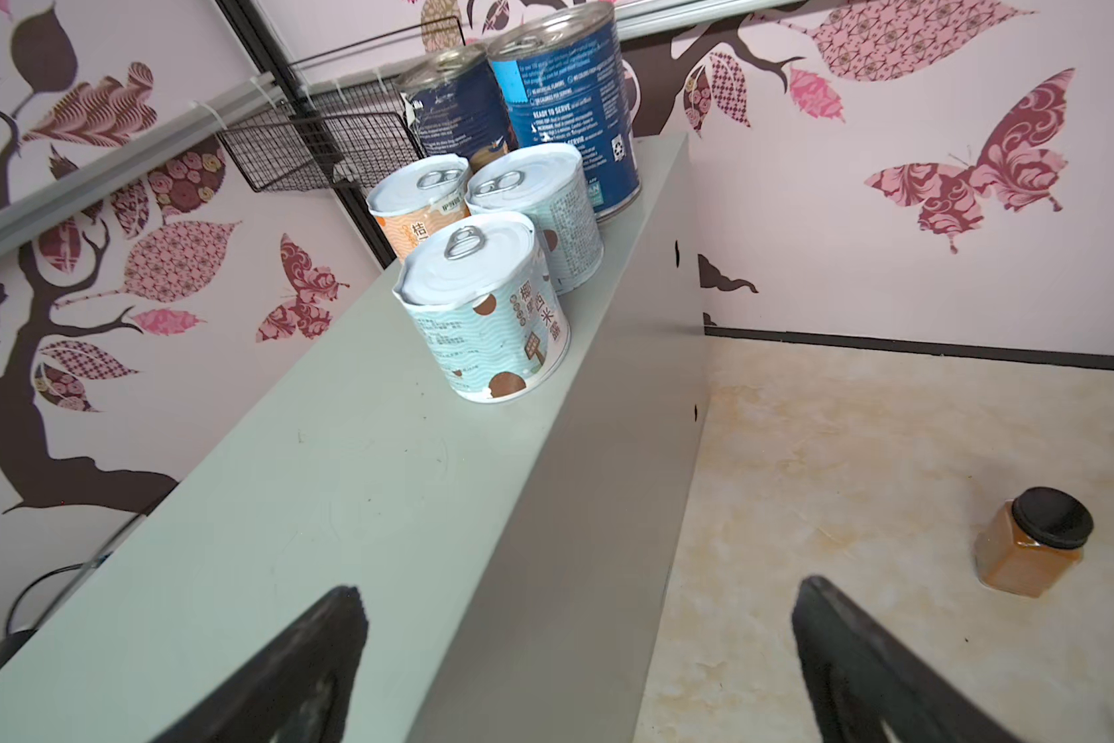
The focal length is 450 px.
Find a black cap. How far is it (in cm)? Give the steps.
Position in the image: (1052, 516)
Edges: (1039, 542), (1064, 492)
Size in the image = sqrt((1064 - 1039)**2 + (542 - 492)**2) = 56 px
Actual size ~ 4.3 cm
Distance from the camera = focal length * actual size / size in the image = 450 * 4.3 / 56 = 34.6 cm
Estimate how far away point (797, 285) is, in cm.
65.2
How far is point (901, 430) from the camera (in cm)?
52.7
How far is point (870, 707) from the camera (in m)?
0.07
